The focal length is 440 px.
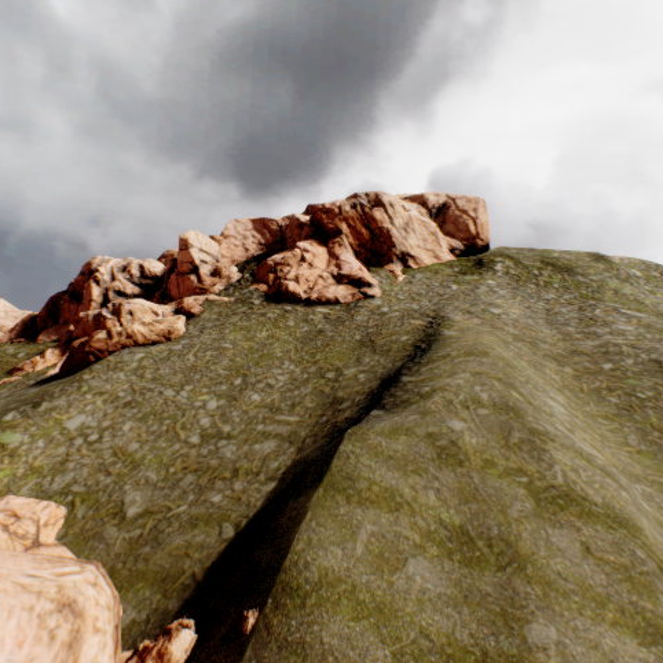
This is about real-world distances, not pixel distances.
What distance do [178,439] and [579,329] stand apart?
110 feet

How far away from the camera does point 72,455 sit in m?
26.3

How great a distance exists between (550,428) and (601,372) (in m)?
14.9

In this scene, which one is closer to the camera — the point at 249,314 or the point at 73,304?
the point at 249,314

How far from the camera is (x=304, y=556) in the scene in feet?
40.7

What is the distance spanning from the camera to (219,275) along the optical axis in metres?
54.9

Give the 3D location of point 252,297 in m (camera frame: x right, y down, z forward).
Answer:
(-8.97, -3.93, 48.82)

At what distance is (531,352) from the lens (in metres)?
32.9

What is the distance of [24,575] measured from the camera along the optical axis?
10885 millimetres

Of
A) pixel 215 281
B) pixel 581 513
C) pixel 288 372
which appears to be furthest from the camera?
pixel 215 281

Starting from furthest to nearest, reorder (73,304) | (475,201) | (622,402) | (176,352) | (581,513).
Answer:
1. (475,201)
2. (73,304)
3. (176,352)
4. (622,402)
5. (581,513)

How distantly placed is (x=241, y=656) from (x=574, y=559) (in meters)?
9.19

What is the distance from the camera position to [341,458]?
1584cm

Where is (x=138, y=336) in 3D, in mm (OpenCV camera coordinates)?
(-17529, 325, 39105)

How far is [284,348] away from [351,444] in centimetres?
2252

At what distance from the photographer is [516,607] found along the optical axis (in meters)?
11.5

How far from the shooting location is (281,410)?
2908 centimetres

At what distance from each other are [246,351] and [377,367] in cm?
1289

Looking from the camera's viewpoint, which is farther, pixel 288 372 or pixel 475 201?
pixel 475 201

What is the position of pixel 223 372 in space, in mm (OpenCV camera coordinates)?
(-8670, 3099, 35062)

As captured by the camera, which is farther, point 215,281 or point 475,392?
point 215,281

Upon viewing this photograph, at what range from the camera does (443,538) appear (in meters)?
13.4

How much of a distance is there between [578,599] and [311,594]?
669 centimetres
